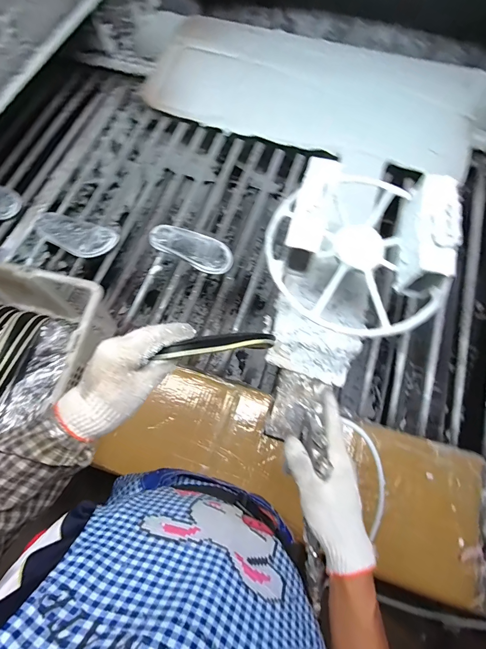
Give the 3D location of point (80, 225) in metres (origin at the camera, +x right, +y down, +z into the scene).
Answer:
(-0.437, -0.267, 0.857)

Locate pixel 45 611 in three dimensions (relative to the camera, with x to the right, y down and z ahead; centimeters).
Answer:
(-12.9, 18.7, 20.8)

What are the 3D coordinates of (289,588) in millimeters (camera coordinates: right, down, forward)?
(46, 260, 314)

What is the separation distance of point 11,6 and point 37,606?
1.135 meters

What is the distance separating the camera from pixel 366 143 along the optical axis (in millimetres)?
970

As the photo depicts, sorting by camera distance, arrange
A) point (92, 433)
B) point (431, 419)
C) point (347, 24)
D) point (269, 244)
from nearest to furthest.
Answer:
point (92, 433) < point (269, 244) < point (431, 419) < point (347, 24)

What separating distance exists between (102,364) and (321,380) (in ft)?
1.452

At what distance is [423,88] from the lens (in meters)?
0.995

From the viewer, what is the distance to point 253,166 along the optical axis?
37.73 inches

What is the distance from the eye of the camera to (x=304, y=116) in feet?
3.369

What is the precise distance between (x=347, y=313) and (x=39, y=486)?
562mm

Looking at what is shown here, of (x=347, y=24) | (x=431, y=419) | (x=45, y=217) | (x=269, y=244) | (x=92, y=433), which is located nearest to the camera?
(x=92, y=433)

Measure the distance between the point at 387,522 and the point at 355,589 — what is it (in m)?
0.313

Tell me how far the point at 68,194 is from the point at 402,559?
1.174 m

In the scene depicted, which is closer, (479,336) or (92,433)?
(92,433)

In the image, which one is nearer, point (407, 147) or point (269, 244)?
point (269, 244)

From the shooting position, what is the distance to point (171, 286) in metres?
0.820

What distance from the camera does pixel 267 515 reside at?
16.65 inches

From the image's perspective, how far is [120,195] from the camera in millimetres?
1157

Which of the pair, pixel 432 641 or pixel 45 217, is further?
pixel 432 641

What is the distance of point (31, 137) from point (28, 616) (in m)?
1.240

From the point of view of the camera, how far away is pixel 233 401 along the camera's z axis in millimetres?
667

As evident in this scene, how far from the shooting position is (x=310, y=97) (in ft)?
3.360
